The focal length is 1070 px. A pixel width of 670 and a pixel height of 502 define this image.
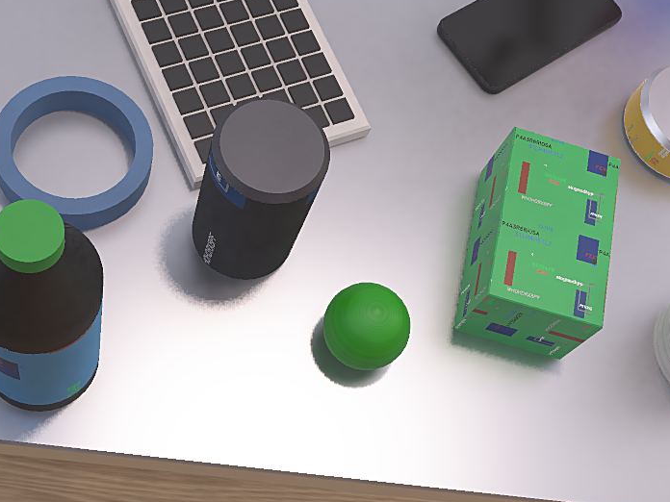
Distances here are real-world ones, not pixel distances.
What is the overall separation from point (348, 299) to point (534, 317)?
0.12m

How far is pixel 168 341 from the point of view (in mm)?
656

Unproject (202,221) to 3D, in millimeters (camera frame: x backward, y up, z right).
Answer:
(-641, 18, -79)

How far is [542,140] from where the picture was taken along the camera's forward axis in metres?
0.69

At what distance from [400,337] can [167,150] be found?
0.20 m

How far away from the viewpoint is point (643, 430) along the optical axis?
27.62 inches

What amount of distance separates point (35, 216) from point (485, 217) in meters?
0.33

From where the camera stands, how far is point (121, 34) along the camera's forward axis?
733 mm

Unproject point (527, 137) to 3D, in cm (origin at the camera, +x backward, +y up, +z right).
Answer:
(-69.2, 7.4, 12.4)

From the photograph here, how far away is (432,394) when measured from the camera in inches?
26.75

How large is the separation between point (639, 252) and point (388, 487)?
25.3cm

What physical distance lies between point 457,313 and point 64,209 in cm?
25.8

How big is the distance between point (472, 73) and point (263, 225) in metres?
0.25

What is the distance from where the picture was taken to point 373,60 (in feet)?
2.53

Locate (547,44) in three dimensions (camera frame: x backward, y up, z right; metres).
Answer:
(-0.799, 0.155, 0.159)

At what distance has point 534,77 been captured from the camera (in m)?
0.80

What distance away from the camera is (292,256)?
696 millimetres

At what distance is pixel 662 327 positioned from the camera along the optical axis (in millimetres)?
720
